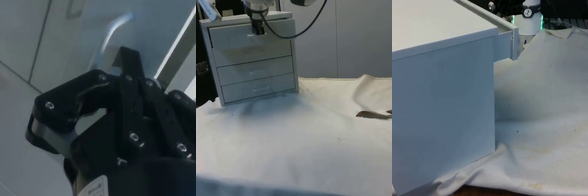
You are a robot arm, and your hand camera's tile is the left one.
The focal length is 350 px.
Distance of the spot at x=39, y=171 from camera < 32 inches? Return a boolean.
False
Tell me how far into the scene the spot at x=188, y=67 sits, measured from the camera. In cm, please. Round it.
I'd say 32 centimeters.
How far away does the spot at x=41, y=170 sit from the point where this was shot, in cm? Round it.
I'd say 127 centimeters.
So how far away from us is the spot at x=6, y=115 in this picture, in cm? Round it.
133 centimeters or so.
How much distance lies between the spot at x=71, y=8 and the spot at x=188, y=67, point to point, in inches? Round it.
The distance is about 5 inches.
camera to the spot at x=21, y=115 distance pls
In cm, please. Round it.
The depth is 132 centimeters.
